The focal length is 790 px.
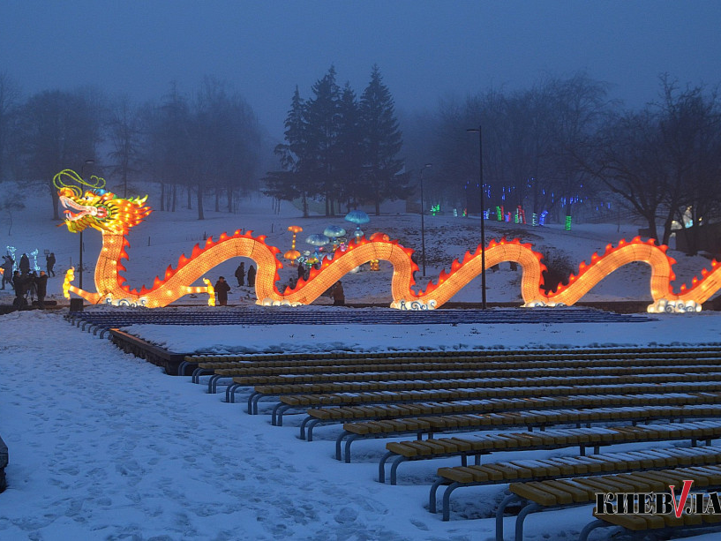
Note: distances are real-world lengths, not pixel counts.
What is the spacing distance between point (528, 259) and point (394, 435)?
22275 millimetres

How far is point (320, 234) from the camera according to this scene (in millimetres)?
55928

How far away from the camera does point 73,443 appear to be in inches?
313

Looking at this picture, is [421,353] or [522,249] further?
[522,249]

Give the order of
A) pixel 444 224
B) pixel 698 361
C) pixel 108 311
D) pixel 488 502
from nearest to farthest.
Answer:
pixel 488 502
pixel 698 361
pixel 108 311
pixel 444 224

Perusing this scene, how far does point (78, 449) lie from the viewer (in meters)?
7.70

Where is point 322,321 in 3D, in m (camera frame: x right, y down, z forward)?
(-1.08, 1.45, 22.34)

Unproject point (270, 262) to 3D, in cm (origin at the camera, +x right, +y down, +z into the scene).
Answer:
(-337, -30, 2941)

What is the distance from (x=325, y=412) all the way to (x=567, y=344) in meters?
9.78

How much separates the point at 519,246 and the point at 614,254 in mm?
3572

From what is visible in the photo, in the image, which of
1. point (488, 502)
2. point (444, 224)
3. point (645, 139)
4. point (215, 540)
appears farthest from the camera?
point (444, 224)

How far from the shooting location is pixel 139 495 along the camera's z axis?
20.5ft

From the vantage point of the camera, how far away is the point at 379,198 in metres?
79.0

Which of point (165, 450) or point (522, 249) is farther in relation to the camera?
point (522, 249)

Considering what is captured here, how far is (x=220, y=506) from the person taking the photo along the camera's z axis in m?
6.06

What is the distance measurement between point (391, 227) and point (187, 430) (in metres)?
55.5

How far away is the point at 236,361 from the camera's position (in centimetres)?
1337

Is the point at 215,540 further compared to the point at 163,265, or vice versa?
the point at 163,265

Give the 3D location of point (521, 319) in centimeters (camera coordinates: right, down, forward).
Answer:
(480, 145, 2370)

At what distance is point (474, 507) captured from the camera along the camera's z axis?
21.2 ft

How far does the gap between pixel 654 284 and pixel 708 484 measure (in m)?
26.0

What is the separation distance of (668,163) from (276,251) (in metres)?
33.9

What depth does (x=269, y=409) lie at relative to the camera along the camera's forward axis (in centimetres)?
1038
